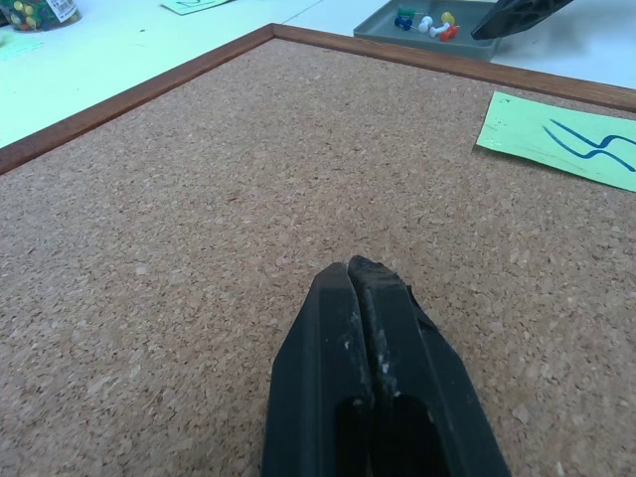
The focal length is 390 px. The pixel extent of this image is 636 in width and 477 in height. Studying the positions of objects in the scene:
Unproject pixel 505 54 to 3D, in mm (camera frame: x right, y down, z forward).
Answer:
(112, -112, 232)

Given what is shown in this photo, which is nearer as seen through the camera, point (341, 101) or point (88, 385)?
point (88, 385)

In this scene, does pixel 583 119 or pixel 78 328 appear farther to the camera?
pixel 583 119

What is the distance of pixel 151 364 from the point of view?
0.324 ft

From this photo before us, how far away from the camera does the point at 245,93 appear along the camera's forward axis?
199 millimetres

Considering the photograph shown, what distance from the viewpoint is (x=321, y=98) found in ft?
0.62

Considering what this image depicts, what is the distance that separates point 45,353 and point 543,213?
15.2cm

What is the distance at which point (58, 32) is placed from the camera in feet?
1.08

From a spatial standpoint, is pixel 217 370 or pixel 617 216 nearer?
pixel 217 370

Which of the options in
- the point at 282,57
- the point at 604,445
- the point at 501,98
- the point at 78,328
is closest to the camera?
the point at 604,445

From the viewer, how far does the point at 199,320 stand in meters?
0.11

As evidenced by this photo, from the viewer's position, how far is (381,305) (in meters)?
0.07

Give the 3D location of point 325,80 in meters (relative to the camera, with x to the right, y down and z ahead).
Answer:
(0.004, -0.083, 0.203)

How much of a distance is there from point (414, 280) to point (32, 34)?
1.303 ft

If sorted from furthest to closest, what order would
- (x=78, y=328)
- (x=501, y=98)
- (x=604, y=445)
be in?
(x=501, y=98)
(x=78, y=328)
(x=604, y=445)

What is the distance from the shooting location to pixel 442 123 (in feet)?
0.55

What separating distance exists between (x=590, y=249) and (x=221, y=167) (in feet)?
0.42

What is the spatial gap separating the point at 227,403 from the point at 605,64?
10.16 inches

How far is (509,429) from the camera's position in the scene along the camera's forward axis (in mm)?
83

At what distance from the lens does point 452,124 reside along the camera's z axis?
16.6cm

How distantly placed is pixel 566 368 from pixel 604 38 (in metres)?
0.24

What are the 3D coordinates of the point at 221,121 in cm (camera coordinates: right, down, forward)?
(-4.5, -5.5, 18.1)
